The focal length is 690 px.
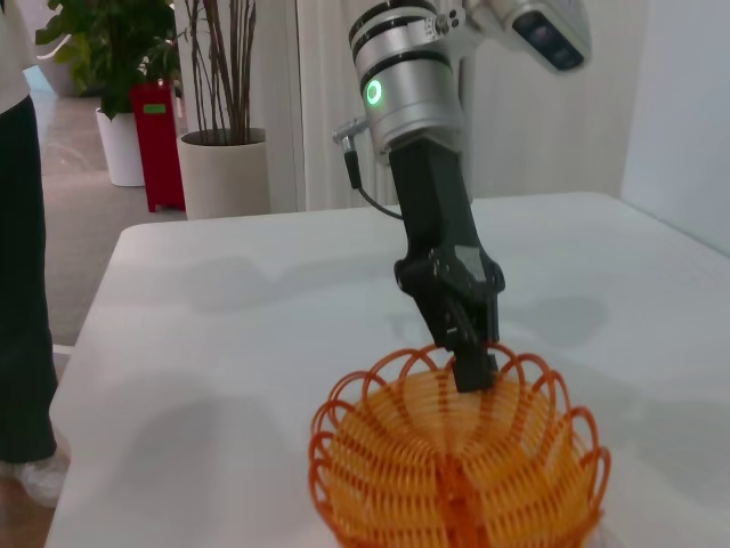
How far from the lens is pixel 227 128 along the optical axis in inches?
99.14

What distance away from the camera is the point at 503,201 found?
0.844 m

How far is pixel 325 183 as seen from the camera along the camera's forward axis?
5.937 feet

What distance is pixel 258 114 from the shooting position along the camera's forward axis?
2394mm

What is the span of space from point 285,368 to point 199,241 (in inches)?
11.84

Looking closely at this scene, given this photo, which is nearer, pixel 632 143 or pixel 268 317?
pixel 268 317

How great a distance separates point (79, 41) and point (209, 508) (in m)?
3.371

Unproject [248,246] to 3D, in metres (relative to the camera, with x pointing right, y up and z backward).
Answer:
(-0.129, 0.031, -0.719)

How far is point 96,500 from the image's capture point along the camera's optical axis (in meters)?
0.360

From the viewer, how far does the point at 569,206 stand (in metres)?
0.816

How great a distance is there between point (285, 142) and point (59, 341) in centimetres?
87.3

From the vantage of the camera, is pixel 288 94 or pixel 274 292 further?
pixel 288 94

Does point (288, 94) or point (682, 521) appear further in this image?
point (288, 94)

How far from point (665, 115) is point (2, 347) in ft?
3.874

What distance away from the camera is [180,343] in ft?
1.705

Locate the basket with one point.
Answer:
(456, 468)

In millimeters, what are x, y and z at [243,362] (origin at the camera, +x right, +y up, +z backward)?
(-91, -62, -491)

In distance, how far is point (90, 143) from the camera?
175.71 inches
